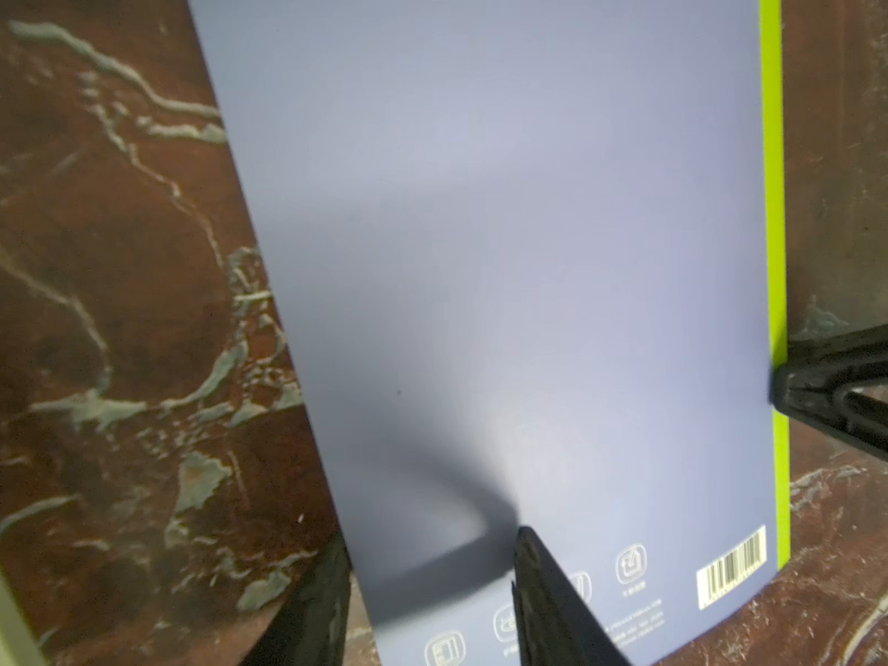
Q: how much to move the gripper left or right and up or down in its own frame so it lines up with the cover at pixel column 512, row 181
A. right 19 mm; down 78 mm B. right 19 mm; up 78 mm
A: B
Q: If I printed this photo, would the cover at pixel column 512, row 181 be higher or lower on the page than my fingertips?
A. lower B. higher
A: B
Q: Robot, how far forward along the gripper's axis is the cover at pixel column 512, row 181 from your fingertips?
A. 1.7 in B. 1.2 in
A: B
